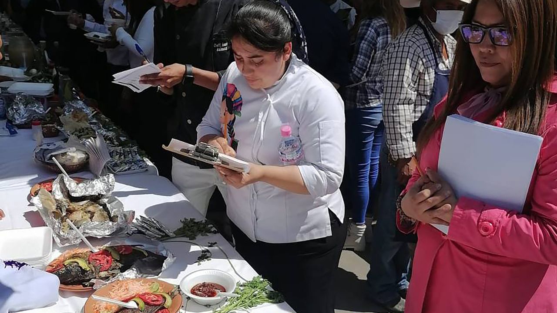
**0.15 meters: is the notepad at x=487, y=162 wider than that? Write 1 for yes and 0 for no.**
1

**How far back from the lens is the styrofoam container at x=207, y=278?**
about 2.10 meters

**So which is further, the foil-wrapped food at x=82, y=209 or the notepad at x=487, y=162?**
the foil-wrapped food

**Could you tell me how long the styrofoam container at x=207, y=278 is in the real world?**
about 0.15 meters

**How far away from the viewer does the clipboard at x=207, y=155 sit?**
about 2.13 meters

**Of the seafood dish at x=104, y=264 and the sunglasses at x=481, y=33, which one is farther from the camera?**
the seafood dish

